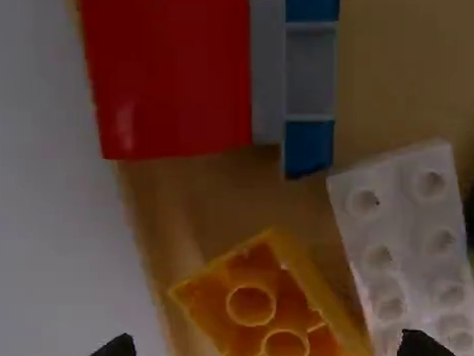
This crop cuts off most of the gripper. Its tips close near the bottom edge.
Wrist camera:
Q1. What two moves in the plane perpendicular to the gripper's axis would put the TCP in line with the white studded brick at (411, 243)?
A1. 39 mm to the right / 17 mm up

Q2. The orange-yellow brick at (270, 342): nearer than 40 mm to the end effector's fingertips? (yes/no)
A2. yes

Q3. Tell me the distance between the camera and the white studded brick at (411, 243).
A3. 109 mm

